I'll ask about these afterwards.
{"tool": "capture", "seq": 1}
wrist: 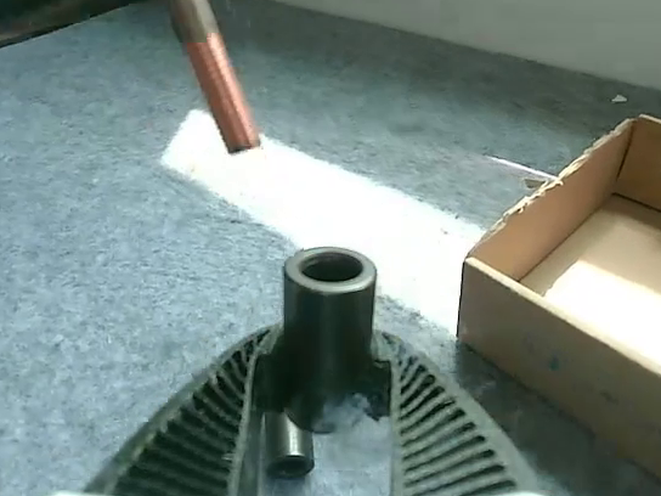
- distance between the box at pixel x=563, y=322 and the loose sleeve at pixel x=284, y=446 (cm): 11.1
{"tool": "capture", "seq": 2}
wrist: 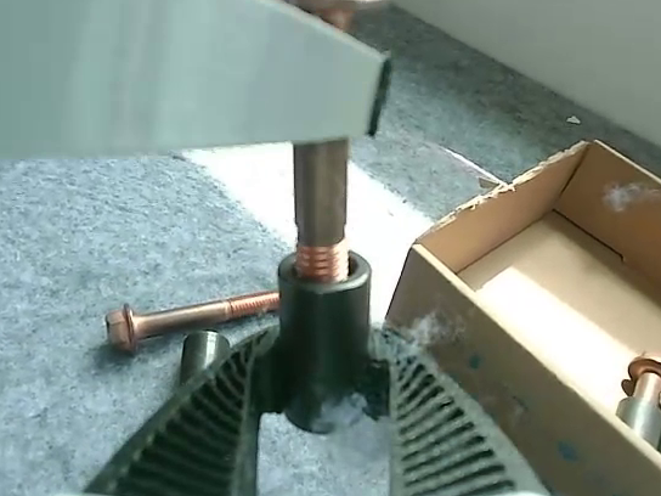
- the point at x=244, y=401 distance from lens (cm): 9.9
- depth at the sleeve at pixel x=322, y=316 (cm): 10.2
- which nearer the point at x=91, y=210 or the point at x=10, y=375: point at x=10, y=375
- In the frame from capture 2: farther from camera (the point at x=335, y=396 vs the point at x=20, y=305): point at x=20, y=305
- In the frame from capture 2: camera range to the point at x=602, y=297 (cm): 28.7
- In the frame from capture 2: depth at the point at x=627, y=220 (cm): 29.9
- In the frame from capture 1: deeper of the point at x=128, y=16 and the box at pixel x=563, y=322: point at x=128, y=16
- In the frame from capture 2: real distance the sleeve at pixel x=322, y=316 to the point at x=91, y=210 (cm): 21.2
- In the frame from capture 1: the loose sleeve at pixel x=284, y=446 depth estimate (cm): 20.5
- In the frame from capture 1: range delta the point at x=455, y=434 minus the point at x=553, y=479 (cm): -11.1
